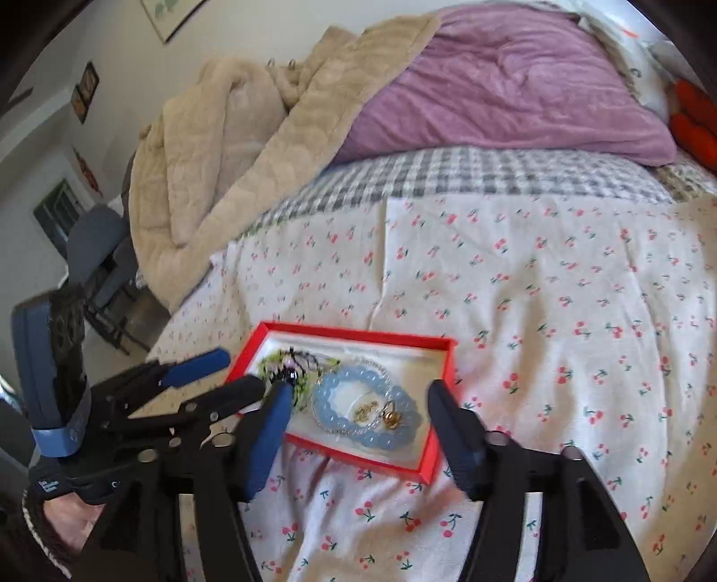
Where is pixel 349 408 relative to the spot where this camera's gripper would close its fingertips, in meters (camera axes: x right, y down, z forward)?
(-0.008, 0.031, 0.060)

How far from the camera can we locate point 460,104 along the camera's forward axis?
0.383 m

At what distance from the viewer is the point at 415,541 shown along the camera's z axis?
13.5 cm

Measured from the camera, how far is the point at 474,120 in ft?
1.258

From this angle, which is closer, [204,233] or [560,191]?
[560,191]

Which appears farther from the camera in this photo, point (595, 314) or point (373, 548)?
point (595, 314)

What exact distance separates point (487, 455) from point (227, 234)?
56.1cm

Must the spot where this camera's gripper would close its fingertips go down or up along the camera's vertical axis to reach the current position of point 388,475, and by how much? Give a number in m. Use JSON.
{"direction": "down", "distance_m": 0.078}

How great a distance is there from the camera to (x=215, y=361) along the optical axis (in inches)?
7.65

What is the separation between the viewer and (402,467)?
0.136 metres

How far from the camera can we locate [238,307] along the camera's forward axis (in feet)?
1.223

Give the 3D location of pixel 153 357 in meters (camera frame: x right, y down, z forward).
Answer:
(-0.404, 0.084, 0.426)

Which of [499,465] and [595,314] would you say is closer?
[499,465]

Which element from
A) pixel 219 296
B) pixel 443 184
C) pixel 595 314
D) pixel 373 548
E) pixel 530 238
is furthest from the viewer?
pixel 219 296

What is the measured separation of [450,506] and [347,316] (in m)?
0.198

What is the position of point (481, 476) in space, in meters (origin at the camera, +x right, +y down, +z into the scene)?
(0.034, 0.045, 0.062)

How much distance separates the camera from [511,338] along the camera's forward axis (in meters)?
0.202

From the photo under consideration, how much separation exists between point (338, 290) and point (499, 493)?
27.8cm

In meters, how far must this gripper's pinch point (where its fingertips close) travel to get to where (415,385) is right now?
0.064

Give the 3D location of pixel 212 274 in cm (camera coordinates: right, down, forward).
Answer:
(-29.2, -8.0, 48.8)

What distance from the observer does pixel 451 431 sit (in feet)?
0.272

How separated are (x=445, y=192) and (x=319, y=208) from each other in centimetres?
19.5

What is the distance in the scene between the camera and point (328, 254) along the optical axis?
0.353m

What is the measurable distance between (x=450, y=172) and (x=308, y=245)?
0.746 ft

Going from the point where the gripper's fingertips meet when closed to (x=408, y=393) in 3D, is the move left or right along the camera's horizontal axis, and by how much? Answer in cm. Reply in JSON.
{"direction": "right", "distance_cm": 3.2}

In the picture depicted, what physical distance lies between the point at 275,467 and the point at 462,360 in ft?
0.611

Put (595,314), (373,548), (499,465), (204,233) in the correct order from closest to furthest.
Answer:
(499,465) → (373,548) → (595,314) → (204,233)
